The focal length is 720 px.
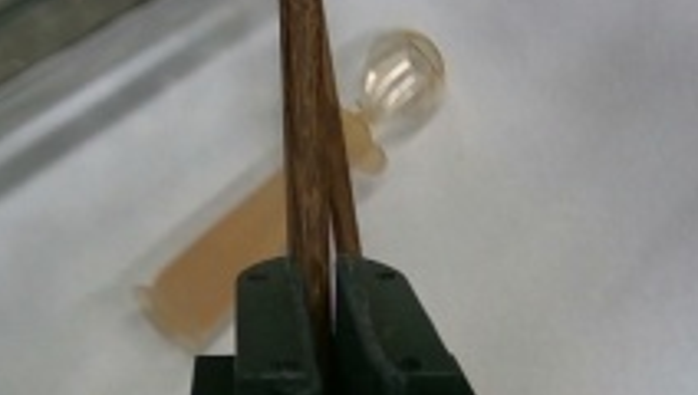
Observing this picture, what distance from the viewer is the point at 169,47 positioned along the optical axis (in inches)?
8.04

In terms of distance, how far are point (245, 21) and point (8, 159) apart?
8.3 cm

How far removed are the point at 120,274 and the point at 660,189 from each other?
7.22 inches

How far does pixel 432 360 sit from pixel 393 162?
143 millimetres

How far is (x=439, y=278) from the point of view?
208 mm

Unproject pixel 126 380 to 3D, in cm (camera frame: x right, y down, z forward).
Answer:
(-5.3, 4.3, 16.2)

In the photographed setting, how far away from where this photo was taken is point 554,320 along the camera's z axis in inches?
8.58

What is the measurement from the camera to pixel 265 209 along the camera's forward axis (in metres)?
0.183

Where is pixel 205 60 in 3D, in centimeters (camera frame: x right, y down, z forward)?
(-4.2, -3.9, 20.7)

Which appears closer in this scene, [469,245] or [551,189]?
[469,245]

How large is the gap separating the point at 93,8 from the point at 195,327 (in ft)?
0.284

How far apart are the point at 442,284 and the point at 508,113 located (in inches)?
2.68

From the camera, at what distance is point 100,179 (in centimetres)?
18.0

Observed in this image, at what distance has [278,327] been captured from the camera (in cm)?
8.3

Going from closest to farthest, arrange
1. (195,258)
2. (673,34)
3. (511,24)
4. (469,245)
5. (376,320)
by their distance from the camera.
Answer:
1. (376,320)
2. (195,258)
3. (469,245)
4. (511,24)
5. (673,34)

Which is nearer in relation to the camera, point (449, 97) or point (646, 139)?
point (449, 97)

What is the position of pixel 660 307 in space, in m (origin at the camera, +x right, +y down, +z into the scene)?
(0.097, 0.035, 0.236)

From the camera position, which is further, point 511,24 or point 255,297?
point 511,24

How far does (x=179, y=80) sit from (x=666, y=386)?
0.561 feet

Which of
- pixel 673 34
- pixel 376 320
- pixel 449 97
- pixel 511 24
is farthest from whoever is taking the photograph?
pixel 673 34

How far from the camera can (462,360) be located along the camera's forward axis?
0.200 m

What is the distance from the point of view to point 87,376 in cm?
15.8

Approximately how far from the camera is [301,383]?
74mm
